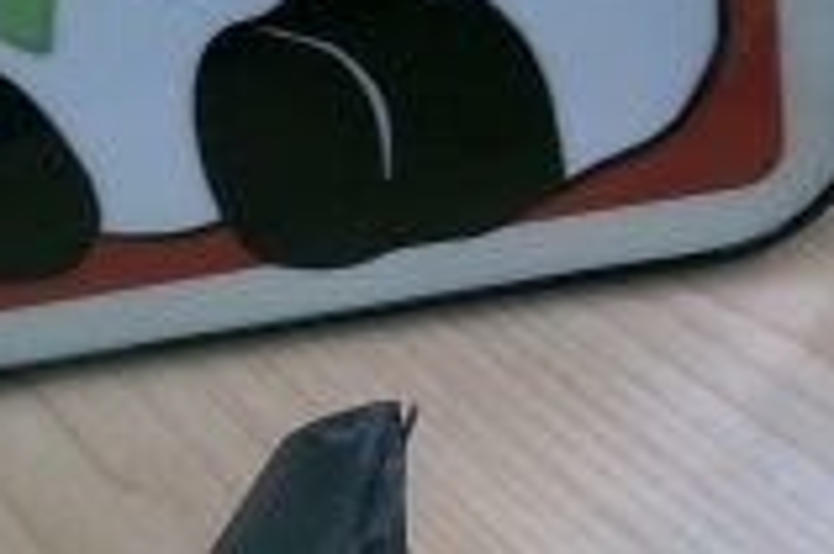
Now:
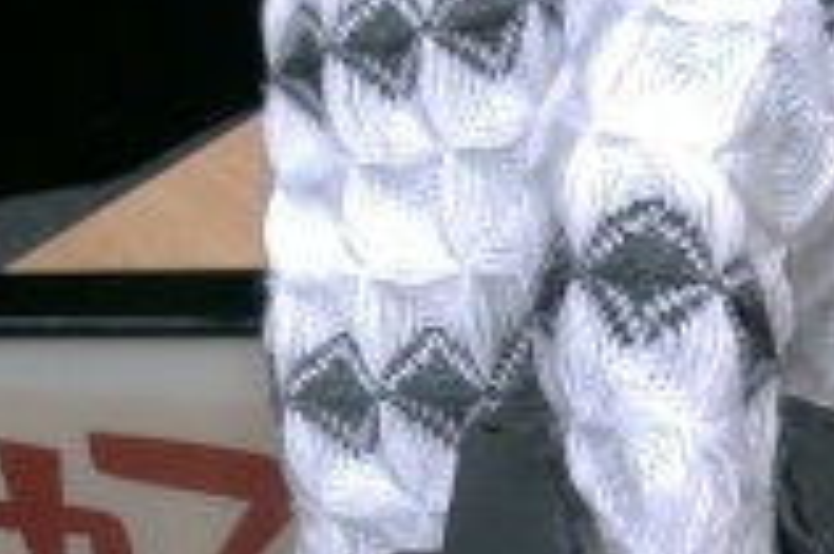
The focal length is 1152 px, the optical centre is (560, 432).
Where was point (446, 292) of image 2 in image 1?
moved
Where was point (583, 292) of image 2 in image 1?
moved
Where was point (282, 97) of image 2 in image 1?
moved
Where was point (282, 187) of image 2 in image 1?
moved
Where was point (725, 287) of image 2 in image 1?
moved
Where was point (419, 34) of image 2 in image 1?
moved
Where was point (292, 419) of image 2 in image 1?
moved
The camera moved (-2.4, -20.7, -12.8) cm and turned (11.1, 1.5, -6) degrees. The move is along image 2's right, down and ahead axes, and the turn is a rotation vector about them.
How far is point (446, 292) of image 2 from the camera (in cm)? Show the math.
Same point in image 1: it moved, so can't triangulate
Estimated depth ~ 9.6 cm
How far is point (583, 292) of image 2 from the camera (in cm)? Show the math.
Same point in image 1: it moved, so can't triangulate
Estimated depth ~ 7.9 cm
